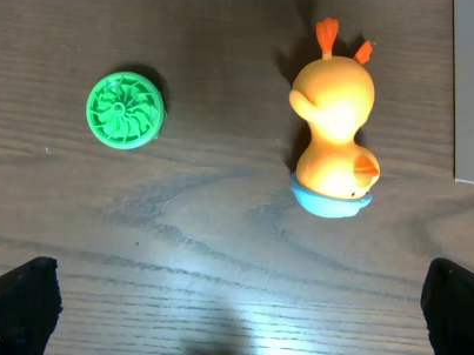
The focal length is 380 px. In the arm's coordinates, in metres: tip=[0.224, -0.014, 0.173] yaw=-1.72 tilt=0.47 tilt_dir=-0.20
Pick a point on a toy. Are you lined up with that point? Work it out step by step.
Toy: at (335, 174)
Spot straight below the gripper: (228, 194)
Gap right in the image ≈ 0.064 m
Gap up in the image ≈ 0.018 m
Image right, in the arm's axes = (cos(yaw), sin(yaw)) = (cos(-1.72), sin(-1.72)) = (-0.149, -0.989)
Image up, in the arm's axes = (-sin(yaw), cos(yaw)) = (0.989, -0.149)
Move = gap right * image right + gap up * image up = 0.064 * (-0.149, -0.989) + 0.018 * (0.989, -0.149) = (0.008, -0.066) m
Target = tip + move = (0.224, -0.014) + (0.008, -0.066) = (0.232, -0.080) m
Length of the move = sqrt(0.008^2 + (-0.066)^2) = 0.066 m
Lined up (within 0.02 m)? 0.066 >= 0.02, so no
